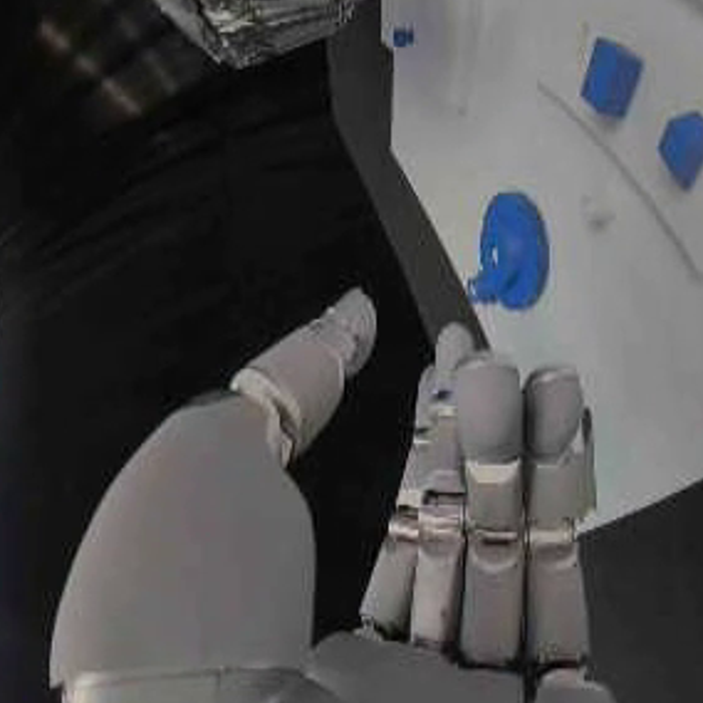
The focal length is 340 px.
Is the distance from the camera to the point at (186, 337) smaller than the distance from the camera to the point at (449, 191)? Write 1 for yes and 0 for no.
0

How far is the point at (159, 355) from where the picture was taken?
33.0 inches

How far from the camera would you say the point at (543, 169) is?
6.5 inches

